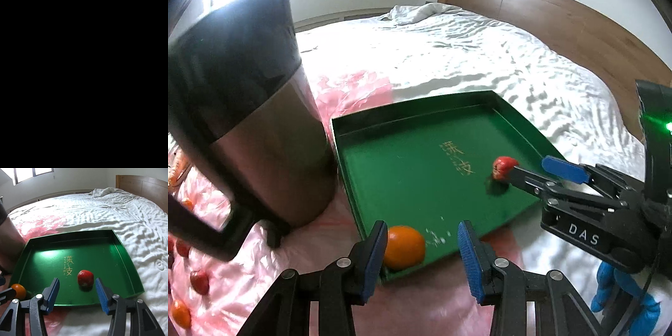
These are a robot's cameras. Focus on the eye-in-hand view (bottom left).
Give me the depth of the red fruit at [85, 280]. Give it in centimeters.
15.9 centimeters.
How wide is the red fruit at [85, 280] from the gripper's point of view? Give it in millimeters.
32 millimeters.
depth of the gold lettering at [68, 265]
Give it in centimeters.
21.9 centimeters.
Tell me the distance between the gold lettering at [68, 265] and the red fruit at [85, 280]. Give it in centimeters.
7.4 centimeters.
